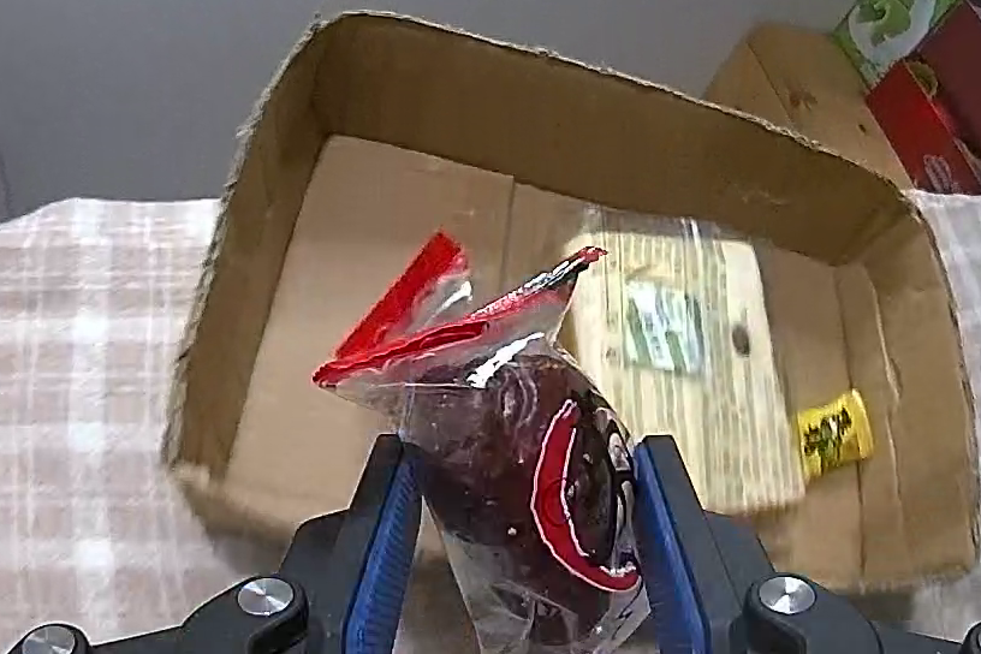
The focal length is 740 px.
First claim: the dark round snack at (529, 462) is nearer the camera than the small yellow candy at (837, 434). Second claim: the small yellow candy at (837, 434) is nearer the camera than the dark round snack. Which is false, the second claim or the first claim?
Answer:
the second claim
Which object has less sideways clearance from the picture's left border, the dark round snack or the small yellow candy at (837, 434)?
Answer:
the dark round snack
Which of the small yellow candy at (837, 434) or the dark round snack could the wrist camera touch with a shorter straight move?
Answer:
the dark round snack
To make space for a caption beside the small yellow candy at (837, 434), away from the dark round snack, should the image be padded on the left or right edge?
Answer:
right
